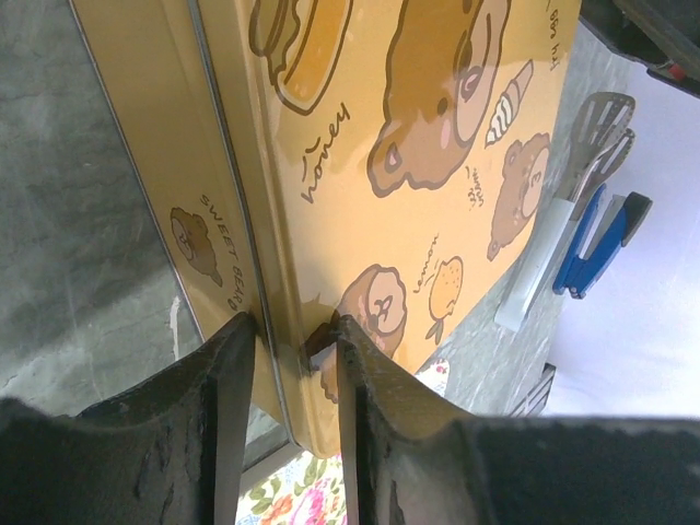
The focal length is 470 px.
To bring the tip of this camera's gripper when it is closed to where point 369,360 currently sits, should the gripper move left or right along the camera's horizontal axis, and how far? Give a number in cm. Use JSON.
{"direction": "right", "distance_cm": 2.2}

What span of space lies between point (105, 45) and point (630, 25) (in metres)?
0.225

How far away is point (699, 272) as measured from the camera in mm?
614

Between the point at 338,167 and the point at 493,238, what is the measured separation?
12.9 cm

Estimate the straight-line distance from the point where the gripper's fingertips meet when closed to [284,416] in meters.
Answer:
0.033

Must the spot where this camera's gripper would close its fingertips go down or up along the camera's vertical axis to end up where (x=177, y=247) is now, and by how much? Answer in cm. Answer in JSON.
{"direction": "up", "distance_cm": 2.3}

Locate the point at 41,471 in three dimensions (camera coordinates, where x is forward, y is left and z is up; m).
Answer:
(0.036, 0.025, -0.017)

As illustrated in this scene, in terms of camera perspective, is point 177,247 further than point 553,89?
No

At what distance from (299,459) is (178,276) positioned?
0.485 feet

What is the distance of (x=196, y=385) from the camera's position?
8.4 centimetres

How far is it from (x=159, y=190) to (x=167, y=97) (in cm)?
3.6

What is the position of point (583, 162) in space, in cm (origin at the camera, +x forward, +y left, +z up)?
(45.8, -21.7, 9.4)

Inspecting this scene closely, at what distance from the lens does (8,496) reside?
0.032 m

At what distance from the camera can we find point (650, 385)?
676 millimetres

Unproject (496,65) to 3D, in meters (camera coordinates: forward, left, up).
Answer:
(0.163, -0.049, 0.066)

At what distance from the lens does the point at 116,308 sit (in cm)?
15.2

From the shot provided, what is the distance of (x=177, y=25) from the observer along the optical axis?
0.313 feet

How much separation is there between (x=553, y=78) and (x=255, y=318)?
167mm

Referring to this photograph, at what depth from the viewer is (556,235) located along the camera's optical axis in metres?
0.449

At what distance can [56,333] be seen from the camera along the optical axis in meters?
0.138

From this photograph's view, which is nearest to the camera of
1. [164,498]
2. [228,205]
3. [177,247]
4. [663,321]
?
[164,498]

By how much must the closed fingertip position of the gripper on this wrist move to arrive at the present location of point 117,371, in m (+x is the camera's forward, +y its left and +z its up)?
(0.011, 0.064, -0.020)

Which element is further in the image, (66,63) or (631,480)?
(66,63)

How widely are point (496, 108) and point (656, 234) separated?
572 mm

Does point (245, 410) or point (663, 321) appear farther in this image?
point (663, 321)

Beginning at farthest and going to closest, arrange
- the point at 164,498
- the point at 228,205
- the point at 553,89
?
1. the point at 553,89
2. the point at 228,205
3. the point at 164,498

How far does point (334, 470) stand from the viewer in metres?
0.297
